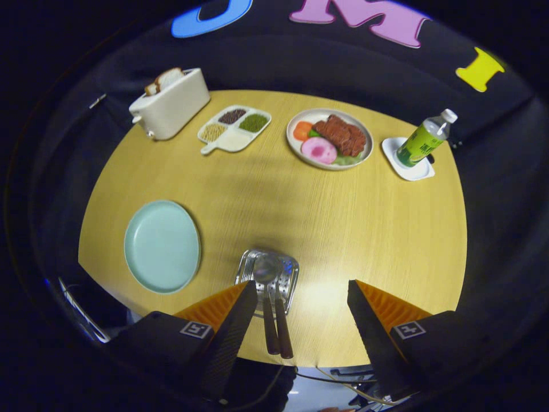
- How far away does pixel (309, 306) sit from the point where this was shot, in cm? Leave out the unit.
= 27.0
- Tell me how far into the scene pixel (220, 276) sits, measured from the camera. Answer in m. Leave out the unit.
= 0.303
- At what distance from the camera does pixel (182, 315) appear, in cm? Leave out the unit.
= 8.2
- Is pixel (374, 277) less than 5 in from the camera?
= No.
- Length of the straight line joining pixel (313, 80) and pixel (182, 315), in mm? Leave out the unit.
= 667
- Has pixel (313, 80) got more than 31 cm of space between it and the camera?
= Yes.
